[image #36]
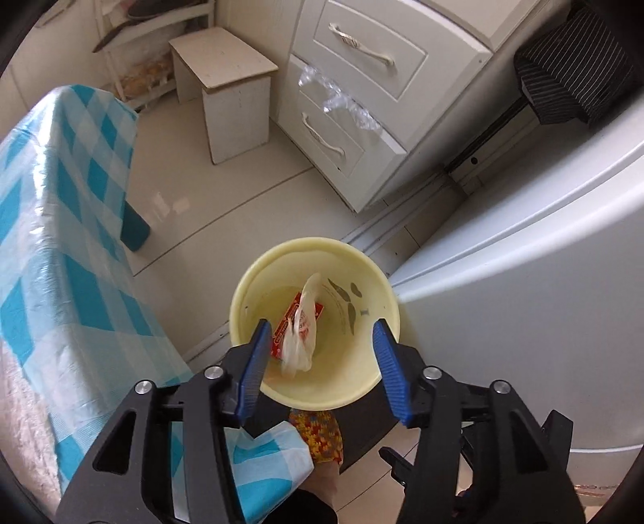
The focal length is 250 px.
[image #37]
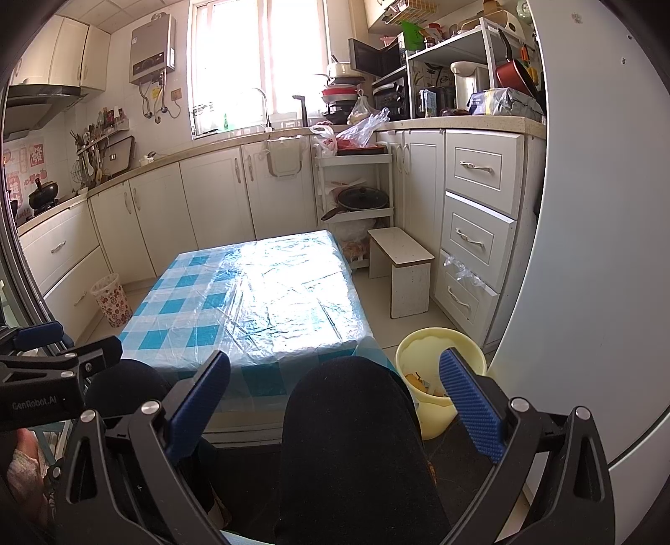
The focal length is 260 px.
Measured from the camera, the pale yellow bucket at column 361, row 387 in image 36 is 11.3 inches away.
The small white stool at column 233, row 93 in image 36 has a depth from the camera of 16.6 inches.
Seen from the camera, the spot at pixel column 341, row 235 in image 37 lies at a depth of 52.3 inches.
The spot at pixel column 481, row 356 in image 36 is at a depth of 10.2 inches.
